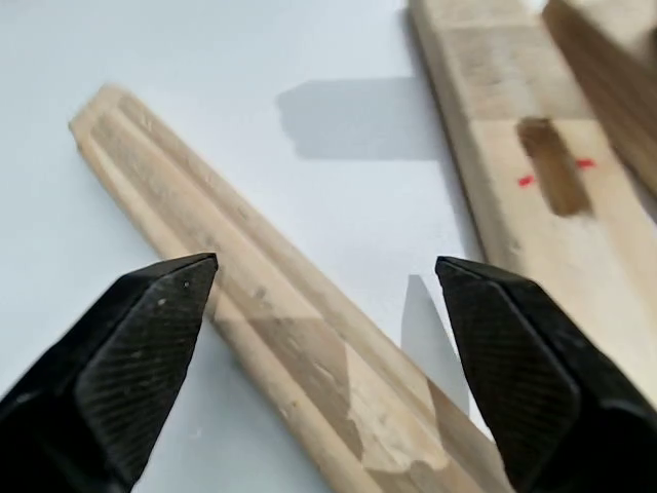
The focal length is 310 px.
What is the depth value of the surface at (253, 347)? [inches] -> about 3.7 inches
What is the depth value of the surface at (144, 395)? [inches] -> about 2.5 inches
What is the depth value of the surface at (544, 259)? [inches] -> about 3.6 inches
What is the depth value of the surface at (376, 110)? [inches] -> about 5.5 inches
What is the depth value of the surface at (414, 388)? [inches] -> about 3.4 inches
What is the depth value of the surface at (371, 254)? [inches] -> about 4.6 inches
